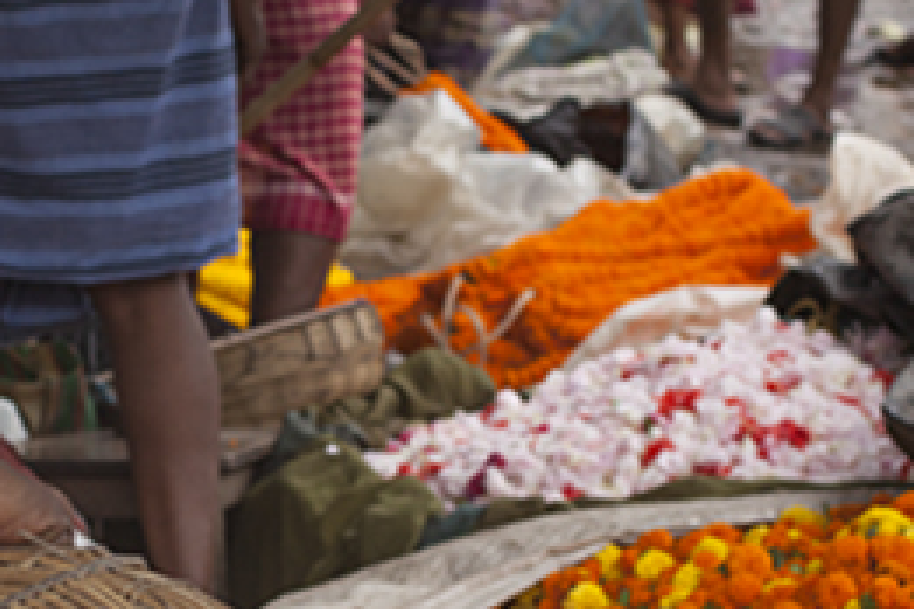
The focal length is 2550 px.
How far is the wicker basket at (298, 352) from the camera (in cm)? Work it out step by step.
Endpoints: (218, 389), (383, 336)
True size ≈ 29.4 cm
Size in pixels = √((383 − 218)² + (389 − 336)²) = 173 px
Depth = focal length × true size / size in pixels = 2550 × 29.4 / 173 = 433.4 cm
